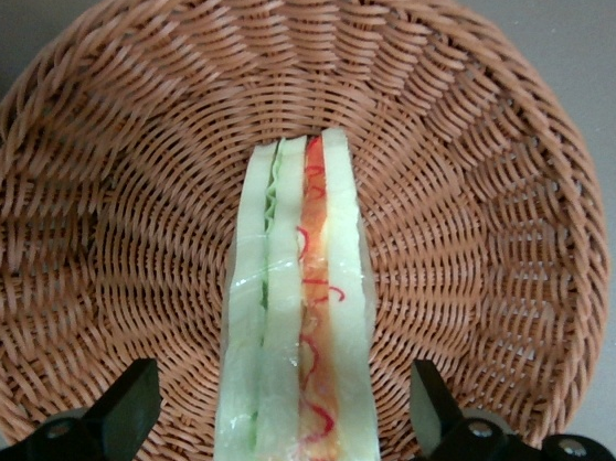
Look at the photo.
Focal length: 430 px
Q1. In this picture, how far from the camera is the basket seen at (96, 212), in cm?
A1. 23.2 centimetres

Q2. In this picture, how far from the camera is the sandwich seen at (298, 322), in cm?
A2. 14.4 centimetres

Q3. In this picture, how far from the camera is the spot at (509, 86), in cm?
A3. 17.5 centimetres

